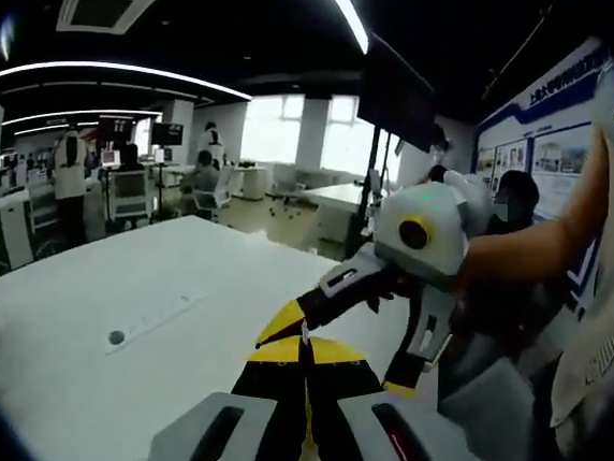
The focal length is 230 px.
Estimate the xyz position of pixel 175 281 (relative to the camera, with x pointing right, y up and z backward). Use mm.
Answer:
(-369, -141, -552)

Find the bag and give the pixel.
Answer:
(305, 327)

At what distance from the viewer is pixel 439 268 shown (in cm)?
13.6

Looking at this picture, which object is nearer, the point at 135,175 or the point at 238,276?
the point at 238,276

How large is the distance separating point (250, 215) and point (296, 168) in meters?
1.665

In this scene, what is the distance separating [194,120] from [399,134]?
6.940 meters

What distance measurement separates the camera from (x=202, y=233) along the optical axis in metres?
0.909

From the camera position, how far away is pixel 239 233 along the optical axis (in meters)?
0.971

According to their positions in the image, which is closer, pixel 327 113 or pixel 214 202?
pixel 214 202

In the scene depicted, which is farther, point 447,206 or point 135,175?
point 135,175

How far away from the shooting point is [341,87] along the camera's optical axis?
422.3 centimetres

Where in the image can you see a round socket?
[117, 337]

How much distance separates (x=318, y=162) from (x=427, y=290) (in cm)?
504.1

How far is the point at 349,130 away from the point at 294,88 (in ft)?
5.464

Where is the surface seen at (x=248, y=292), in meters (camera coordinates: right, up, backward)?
(-0.155, -0.165, -0.574)

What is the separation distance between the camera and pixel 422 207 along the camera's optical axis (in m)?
0.133

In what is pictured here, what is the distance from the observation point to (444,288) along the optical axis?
147mm

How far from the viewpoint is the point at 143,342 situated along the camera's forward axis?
325 mm

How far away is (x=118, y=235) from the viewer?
72.7 cm
